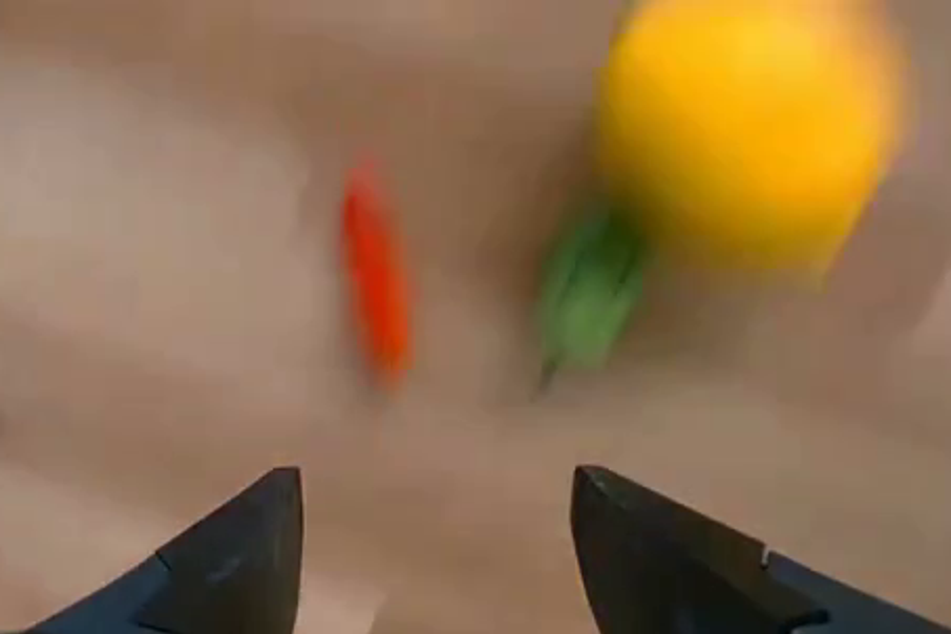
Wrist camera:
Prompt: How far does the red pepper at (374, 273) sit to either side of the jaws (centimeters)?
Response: 1.4 cm to the left

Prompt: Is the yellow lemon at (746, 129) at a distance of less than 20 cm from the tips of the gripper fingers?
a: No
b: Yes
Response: b

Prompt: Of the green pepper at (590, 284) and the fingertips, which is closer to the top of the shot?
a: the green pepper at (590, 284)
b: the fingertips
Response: a

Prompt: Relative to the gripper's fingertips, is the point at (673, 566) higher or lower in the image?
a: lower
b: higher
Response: a

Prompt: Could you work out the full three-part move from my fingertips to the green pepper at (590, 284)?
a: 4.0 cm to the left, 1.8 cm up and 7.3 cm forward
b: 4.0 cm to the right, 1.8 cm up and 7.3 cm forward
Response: b

